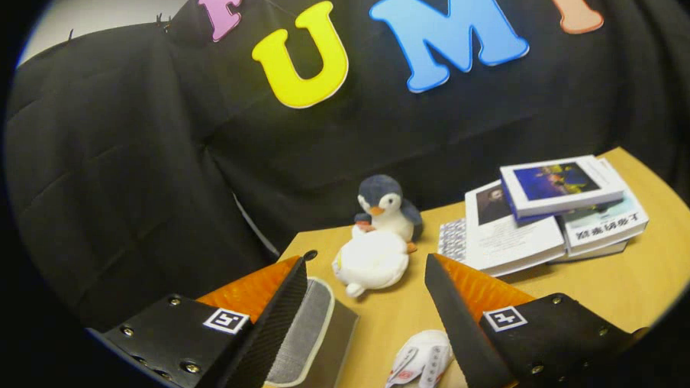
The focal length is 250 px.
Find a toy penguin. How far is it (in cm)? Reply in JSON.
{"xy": [389, 214], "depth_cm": 55.3}
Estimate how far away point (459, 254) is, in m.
0.431
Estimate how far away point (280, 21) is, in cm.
67.2
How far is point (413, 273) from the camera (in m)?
0.492
